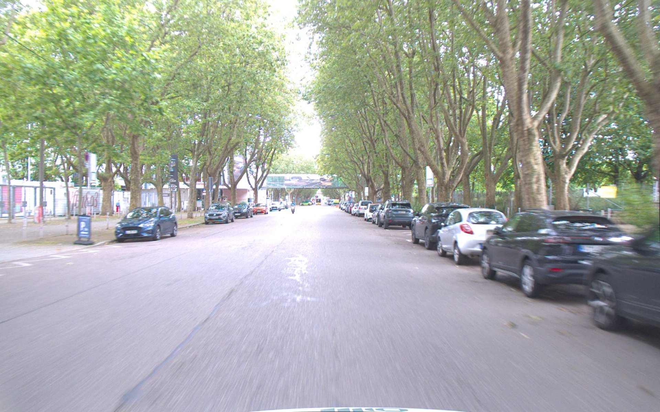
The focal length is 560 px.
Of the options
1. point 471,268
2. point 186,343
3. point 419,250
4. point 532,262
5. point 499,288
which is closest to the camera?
point 186,343

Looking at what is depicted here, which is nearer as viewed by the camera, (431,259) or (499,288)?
(499,288)

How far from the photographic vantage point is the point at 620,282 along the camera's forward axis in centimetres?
694

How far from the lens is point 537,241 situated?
9.75 meters

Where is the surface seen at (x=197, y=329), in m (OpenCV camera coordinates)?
(-1.69, 1.48, 6.81)

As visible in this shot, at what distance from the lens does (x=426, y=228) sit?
812 inches

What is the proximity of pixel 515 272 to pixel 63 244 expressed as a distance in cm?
1843

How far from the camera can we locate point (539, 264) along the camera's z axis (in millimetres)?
9509

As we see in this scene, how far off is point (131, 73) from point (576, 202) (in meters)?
26.0

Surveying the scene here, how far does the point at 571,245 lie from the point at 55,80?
23472 millimetres

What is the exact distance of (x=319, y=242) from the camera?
71.9ft

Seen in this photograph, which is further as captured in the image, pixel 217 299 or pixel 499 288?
pixel 499 288

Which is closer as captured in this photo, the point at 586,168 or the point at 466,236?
the point at 466,236

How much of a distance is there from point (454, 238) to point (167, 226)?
48.7 ft

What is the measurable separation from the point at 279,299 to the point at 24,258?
1246 cm

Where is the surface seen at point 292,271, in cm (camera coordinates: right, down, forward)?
(-101, 152, 1290)

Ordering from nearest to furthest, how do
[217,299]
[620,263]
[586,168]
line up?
[620,263], [217,299], [586,168]

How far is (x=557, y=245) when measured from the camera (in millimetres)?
9217

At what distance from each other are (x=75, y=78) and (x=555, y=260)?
65.5ft

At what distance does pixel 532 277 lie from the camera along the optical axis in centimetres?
986

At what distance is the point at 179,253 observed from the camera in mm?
17191

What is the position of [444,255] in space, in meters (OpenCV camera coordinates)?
(3.46, 1.62, 17.62)

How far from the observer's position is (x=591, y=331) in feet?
23.4
